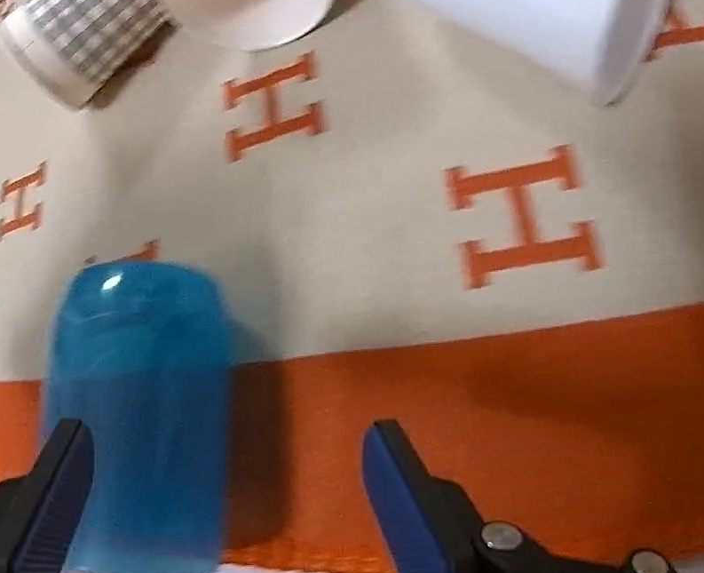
Prompt: Tell me how far into the scene pixel <666, 189> sits, measured from the camera. Give it in cm. Digits only.
Response: 15.6

Prompt: I'd like to know the distance between pixel <666, 189> and pixel <470, 338>. Give it in cm. Digits only.
Response: 8.4

Prompt: Is it the case that pixel <244, 217> lies farther from the camera than pixel <44, 312>? Yes or no?
Response: no

Prompt: Give me the range from the camera to pixel <500, 336>. Give it in cm. Digits only.
Response: 16.7

Prompt: how far between pixel <500, 336> and pixel <44, 312>
Give it in cm. Digits only.
Response: 21.6

Prompt: Pixel <575, 513> is how far from the camera (cm)? Digits only.
Response: 14.5

